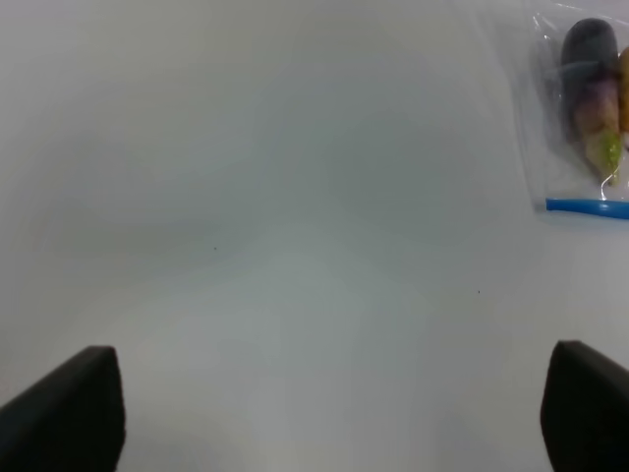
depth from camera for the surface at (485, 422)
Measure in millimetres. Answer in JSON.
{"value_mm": 358}
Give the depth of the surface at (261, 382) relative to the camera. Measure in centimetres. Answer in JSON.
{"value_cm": 36}
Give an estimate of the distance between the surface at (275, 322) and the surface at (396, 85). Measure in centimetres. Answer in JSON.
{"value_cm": 24}
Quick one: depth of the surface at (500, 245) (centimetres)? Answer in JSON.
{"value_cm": 44}
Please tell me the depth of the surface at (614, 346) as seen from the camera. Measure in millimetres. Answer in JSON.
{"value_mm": 400}
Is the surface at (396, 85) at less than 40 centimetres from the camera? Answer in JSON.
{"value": false}
